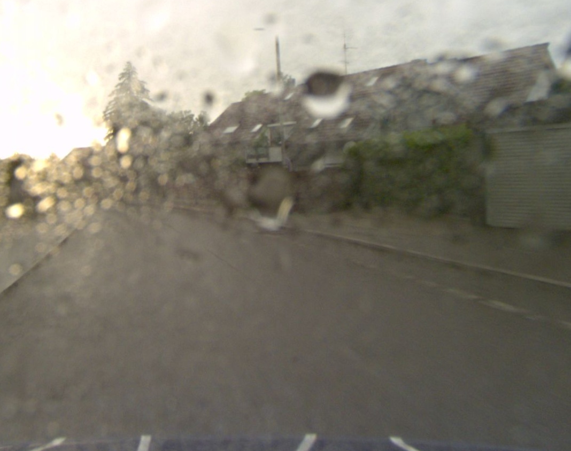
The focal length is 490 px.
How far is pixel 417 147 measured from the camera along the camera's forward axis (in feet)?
59.3

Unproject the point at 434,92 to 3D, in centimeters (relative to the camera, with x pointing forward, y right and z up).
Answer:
(2704, 690, 675)

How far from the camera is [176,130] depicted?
252 feet

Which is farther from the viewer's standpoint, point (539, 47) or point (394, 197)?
point (539, 47)

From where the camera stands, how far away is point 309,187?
22.5 metres

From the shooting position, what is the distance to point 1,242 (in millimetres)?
13804

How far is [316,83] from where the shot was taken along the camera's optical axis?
37.0 m

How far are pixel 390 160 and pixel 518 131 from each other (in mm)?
7263

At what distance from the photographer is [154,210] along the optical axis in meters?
32.4

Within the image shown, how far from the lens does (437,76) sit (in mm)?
29636

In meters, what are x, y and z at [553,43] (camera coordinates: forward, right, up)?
(28.30, 12.54, 9.13)

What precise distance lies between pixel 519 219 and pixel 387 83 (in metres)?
21.4

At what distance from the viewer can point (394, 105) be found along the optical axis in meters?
29.6

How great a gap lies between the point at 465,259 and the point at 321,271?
8.85ft

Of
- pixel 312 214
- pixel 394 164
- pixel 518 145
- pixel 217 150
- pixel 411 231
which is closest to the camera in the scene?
pixel 518 145

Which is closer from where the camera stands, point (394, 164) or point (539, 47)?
point (394, 164)

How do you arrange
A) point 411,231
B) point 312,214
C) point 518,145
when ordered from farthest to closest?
point 312,214, point 411,231, point 518,145

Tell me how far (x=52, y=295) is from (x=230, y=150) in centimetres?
2728

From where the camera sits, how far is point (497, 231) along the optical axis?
12.9m

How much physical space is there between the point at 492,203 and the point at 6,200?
29.2m

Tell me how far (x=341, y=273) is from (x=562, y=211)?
569 centimetres

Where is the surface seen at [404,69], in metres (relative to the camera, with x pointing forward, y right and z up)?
(32.73, 6.80, 9.69)

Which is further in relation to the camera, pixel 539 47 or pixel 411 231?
pixel 539 47
